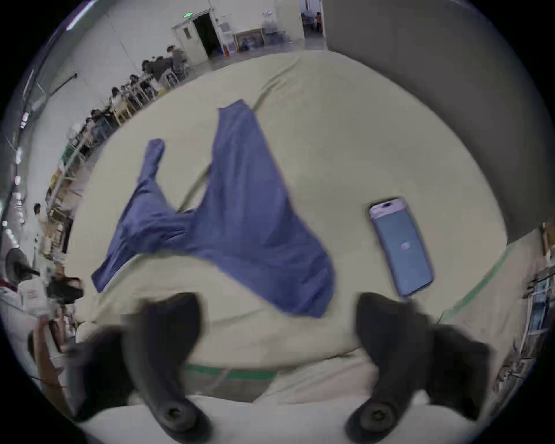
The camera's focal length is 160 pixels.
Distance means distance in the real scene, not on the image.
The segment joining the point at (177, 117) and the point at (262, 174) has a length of 552mm.
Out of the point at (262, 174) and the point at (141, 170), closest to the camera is the point at (262, 174).
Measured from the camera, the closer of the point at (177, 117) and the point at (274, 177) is the point at (274, 177).
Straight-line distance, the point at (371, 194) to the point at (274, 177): 177mm.
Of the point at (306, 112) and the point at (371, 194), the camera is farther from the point at (306, 112).
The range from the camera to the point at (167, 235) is 269mm.
